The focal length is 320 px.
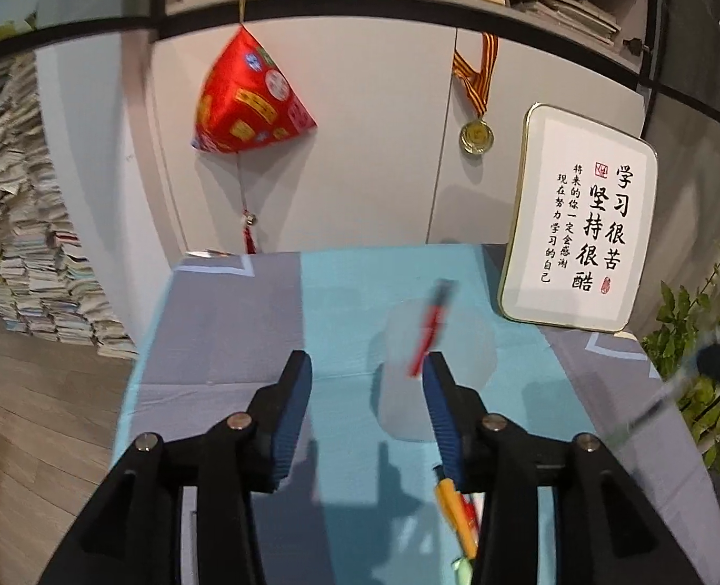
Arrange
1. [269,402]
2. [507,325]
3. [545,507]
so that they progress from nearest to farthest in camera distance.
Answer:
[269,402], [545,507], [507,325]

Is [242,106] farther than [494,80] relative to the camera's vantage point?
No

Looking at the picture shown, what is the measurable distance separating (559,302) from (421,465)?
234 millimetres

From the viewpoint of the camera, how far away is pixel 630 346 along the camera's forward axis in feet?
0.967

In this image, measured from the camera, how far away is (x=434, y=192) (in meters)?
0.596

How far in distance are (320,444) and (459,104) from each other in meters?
0.546

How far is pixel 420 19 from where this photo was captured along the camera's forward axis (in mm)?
380

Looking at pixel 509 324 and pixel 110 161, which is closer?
pixel 509 324

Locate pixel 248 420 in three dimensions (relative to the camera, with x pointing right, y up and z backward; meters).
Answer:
(-0.030, -0.034, -0.078)

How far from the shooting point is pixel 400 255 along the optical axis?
41.4 cm

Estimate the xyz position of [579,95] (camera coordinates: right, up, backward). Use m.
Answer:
(0.444, 0.396, -0.448)

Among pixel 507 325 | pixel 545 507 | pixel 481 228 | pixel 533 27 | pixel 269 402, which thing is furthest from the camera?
pixel 481 228

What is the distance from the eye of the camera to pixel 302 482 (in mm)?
206

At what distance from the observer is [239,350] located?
11.48 inches

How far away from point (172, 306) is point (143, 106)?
377 millimetres

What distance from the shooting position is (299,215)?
603 millimetres

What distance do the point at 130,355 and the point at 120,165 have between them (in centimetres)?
68.7

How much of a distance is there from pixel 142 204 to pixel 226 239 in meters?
0.195

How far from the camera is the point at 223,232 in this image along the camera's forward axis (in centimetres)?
60.8

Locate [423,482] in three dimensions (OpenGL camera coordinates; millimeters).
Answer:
(46, -143, -208)

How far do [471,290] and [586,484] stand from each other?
333 mm

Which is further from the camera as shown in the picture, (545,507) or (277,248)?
(277,248)

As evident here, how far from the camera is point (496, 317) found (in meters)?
0.336
